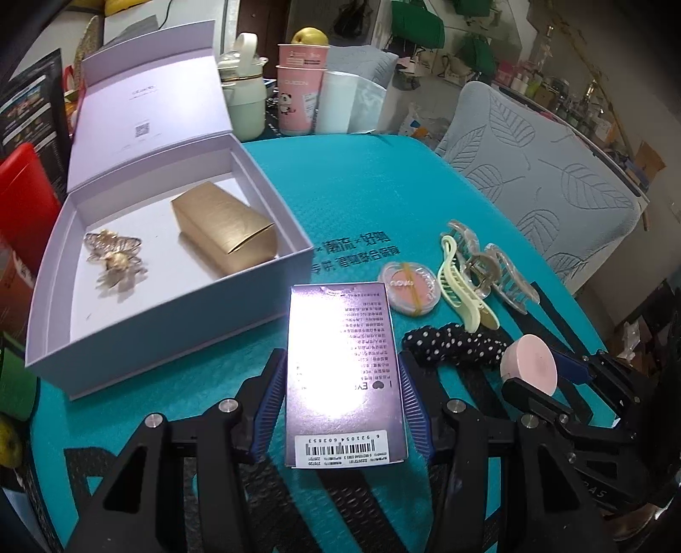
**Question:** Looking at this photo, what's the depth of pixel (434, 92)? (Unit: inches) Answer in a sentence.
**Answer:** The depth at pixel (434, 92) is 65.2 inches.

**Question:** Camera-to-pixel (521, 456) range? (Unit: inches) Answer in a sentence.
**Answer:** The camera is separated from pixel (521, 456) by 1.9 inches.

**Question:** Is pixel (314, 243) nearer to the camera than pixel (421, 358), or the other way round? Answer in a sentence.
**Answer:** Comparing how far pixel (421, 358) and pixel (314, 243) are from the camera, the nearer is pixel (421, 358).

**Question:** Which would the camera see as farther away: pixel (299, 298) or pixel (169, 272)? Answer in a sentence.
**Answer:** Given pixel (299, 298) and pixel (169, 272), the farther one from the lens is pixel (169, 272).

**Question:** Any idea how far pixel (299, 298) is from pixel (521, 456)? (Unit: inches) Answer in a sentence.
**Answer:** distance from pixel (299, 298) to pixel (521, 456) is roughly 4.5 inches

